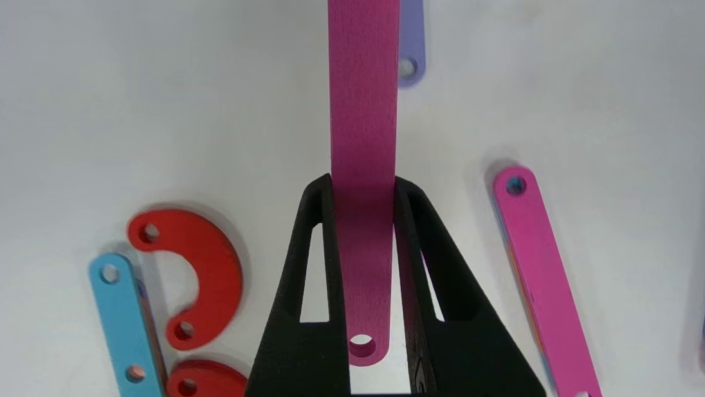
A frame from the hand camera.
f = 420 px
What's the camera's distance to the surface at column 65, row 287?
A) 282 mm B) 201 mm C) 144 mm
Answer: B
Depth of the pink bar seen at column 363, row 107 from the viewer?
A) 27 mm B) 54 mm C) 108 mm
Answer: C
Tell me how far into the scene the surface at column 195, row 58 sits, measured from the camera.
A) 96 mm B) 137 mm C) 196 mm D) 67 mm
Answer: C
